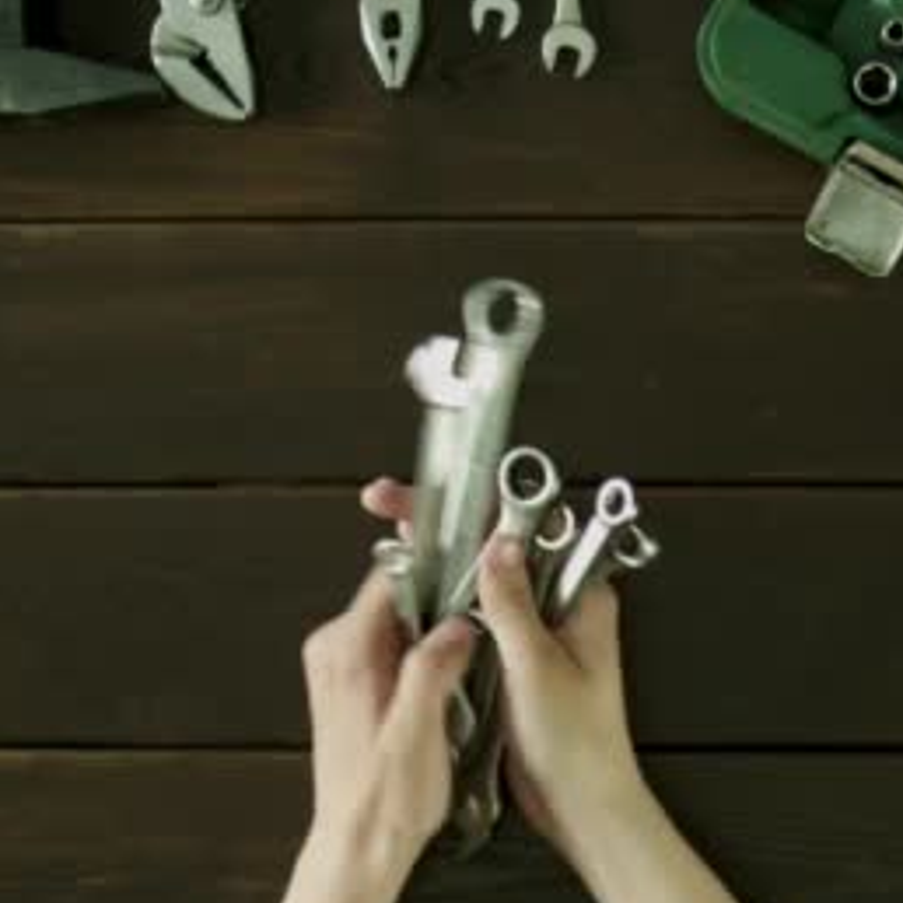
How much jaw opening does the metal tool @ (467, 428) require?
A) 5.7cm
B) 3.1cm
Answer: B
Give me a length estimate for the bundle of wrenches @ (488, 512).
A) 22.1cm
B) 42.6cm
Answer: A
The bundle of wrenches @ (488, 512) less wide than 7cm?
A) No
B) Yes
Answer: A
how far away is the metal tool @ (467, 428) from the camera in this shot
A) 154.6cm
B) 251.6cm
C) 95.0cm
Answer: C
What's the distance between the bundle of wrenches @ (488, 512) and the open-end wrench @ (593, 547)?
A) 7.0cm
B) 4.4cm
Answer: B
